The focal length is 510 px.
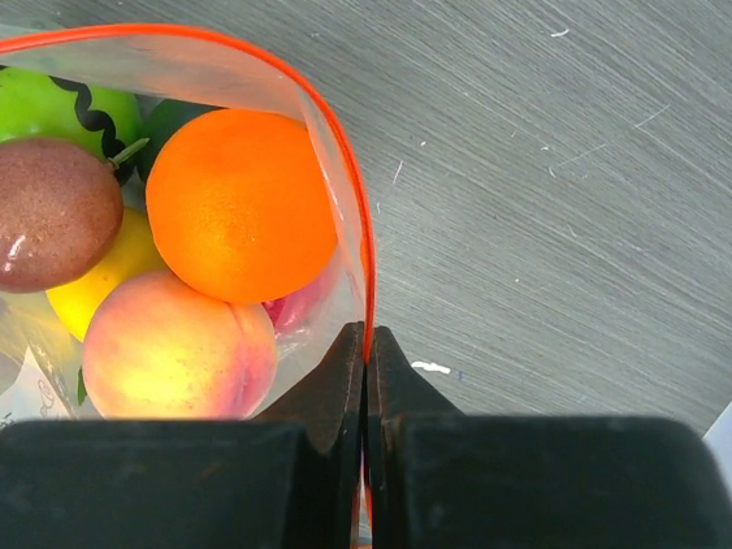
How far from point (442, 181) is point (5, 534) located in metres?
0.332

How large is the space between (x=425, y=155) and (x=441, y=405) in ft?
0.893

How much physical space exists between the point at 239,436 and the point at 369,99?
0.310 metres

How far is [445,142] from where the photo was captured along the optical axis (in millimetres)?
336

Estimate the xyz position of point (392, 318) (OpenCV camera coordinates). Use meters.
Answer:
(0.019, 0.032, 0.373)

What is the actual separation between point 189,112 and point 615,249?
1.031 feet

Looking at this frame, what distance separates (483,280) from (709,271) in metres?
0.195

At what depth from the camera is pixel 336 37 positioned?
0.304m

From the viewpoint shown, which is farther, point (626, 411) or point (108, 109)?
point (626, 411)

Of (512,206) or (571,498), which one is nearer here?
(571,498)

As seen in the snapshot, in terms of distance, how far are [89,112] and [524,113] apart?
0.258m

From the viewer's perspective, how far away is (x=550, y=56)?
32.9 centimetres

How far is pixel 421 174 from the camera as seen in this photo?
13.42 inches

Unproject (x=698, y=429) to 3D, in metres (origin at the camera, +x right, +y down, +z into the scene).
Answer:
(0.309, 0.144, 0.465)

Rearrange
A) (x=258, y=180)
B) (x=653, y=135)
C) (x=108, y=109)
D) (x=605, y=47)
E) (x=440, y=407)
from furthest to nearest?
(x=653, y=135) → (x=605, y=47) → (x=108, y=109) → (x=258, y=180) → (x=440, y=407)

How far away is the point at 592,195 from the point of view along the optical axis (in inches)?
14.45

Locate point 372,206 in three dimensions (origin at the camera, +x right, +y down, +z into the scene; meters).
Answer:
(0.005, -0.046, 0.342)

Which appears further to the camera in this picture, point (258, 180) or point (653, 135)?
point (653, 135)

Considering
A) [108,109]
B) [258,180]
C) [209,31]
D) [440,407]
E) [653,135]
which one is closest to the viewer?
[440,407]

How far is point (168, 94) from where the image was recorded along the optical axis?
10.13 inches

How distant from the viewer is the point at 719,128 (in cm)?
36.6

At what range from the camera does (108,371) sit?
19.4 centimetres

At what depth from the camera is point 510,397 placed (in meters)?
0.415
